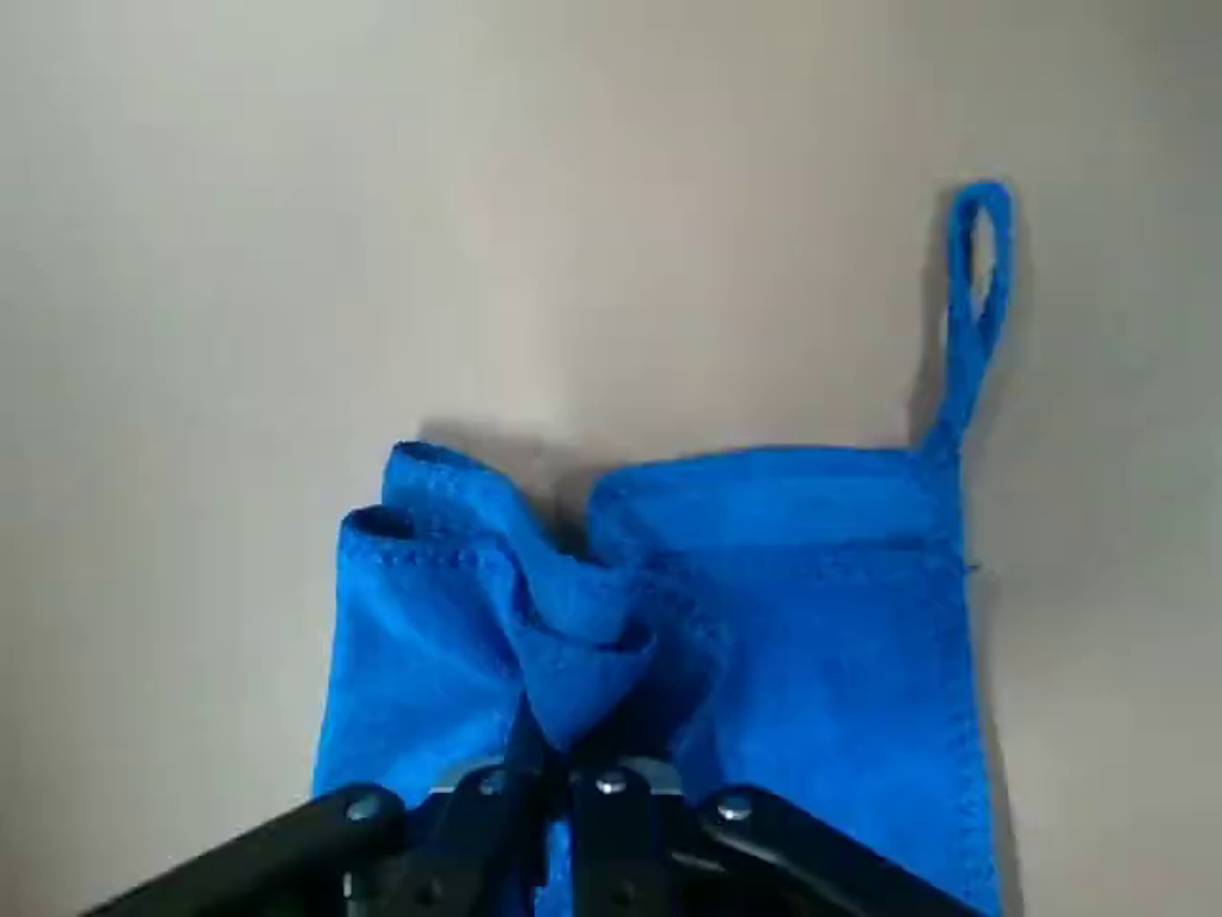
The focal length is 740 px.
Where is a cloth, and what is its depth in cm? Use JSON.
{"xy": [757, 621], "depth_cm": 14.5}
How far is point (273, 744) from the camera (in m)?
0.19
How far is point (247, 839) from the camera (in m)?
0.10
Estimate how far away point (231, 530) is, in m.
0.18
